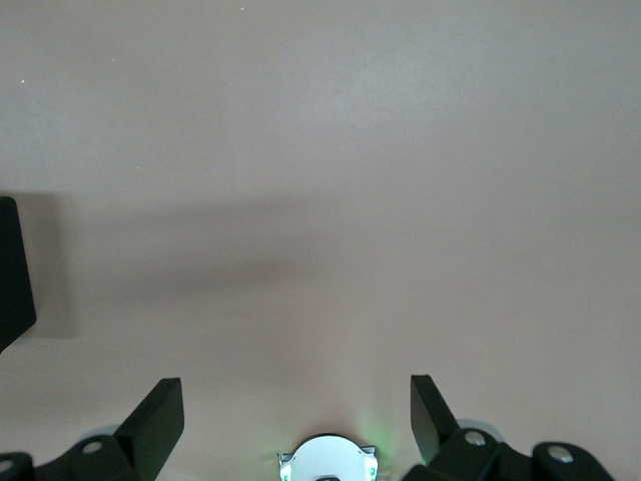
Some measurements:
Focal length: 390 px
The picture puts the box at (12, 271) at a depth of 59.6 cm.
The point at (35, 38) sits 54.6 cm from the camera.
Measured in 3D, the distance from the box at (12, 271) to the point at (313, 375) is 51.6 cm.
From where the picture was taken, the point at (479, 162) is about 60.2 cm away.
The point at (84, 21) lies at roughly 54.2 cm from the camera.
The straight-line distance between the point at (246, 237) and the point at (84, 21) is 38.2 cm.
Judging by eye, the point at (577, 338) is 68.6 cm from the camera.
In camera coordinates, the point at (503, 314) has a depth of 67.1 cm.
